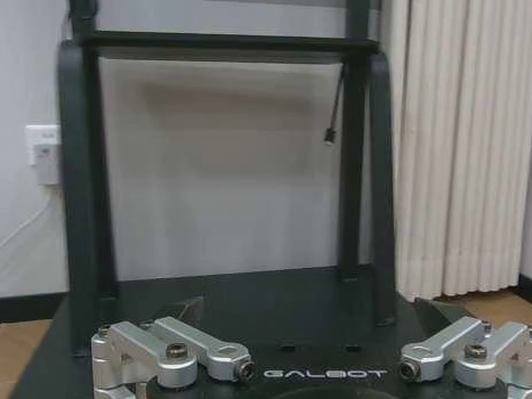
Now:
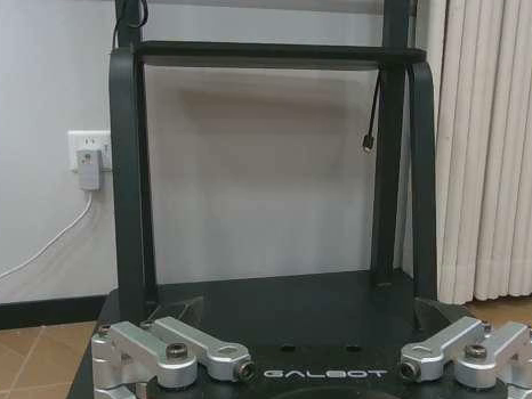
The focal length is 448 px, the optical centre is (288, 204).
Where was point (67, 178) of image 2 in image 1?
[25, 173]
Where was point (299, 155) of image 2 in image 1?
[264, 150]
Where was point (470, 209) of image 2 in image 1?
[436, 204]
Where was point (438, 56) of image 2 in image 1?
[402, 50]
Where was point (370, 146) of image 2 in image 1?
[332, 140]
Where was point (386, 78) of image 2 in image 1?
[349, 71]
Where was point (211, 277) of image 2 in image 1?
[176, 274]
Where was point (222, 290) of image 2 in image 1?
[184, 286]
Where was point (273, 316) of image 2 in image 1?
[232, 313]
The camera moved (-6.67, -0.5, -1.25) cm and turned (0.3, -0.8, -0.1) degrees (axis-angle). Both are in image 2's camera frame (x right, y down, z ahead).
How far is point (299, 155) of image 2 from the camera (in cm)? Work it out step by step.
Match in image 1: (264, 150)
Lens distortion: small
With the camera's turn undone = (264, 150) rotated by (-0.3, 0.8, 0.1) degrees = (270, 152)
Disparity in x = 270 - 299 = -29 px
Pixels from centre = 270 - 288 = -18 px
Depth = (focal length · move right - pixels from centre · move ahead) / disparity = (448 · (-6.67) - (-18) · (-1.25)) / (-29) = (-2988.16 - 22.5) / (-29) = -3010.66 / (-29) = 103.8 cm
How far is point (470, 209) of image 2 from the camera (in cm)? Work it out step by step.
Match in image 1: (436, 204)
Lens distortion: small
With the camera's turn undone = (436, 204) rotated by (-0.3, 0.8, 0.1) degrees = (443, 207)
Disparity in x = 443 - 470 = -27 px
Pixels from centre = 443 - 288 = 155 px
Depth = (focal length · move right - pixels from centre · move ahead) / disparity = (448 · (-6.67) - 155 · (-1.25)) / (-27) = (-2988.16 - (-193.75)) / (-27) = -2794.41 / (-27) = 103.5 cm
